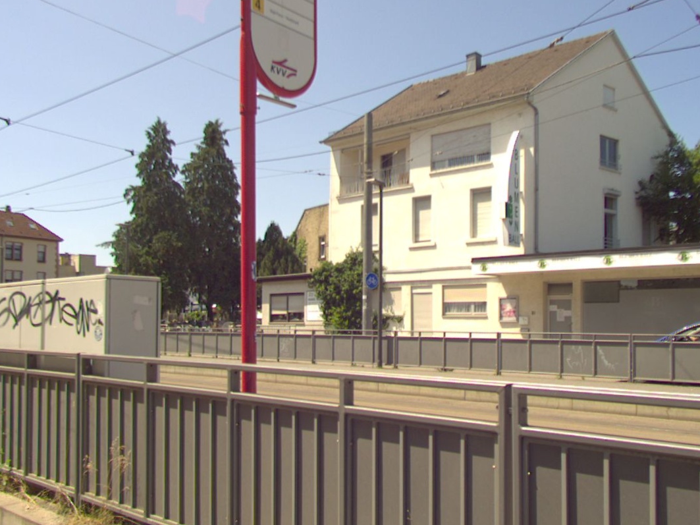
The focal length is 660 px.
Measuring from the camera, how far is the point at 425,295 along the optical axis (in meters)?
28.9

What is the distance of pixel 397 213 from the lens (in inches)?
1189

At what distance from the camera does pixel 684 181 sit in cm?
2948

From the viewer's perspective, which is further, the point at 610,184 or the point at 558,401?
the point at 610,184

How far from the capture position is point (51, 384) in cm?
411

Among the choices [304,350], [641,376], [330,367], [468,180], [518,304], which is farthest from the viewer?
[468,180]

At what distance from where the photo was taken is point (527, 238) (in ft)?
85.3

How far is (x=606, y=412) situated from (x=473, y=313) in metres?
17.4

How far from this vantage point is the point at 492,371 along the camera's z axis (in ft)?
47.5

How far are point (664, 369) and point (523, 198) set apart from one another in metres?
14.8

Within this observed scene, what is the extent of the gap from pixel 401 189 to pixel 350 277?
4706 millimetres

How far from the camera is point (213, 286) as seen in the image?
50.1 m

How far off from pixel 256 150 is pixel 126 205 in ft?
157

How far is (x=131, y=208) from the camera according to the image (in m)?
48.5

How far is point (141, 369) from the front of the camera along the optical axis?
396 cm

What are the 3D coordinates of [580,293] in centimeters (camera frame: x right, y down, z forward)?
(859, 114, 2444)

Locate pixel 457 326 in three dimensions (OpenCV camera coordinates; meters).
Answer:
(4.56, 2.63, 27.72)

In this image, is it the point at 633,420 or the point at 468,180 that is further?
the point at 468,180

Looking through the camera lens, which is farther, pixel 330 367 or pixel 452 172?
pixel 452 172

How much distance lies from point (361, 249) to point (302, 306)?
4.77 m

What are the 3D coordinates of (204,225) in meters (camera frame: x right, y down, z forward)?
(-10.98, -2.69, 49.78)

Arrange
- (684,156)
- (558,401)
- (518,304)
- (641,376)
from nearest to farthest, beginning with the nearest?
(558,401), (641,376), (518,304), (684,156)

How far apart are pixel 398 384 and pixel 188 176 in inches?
1671
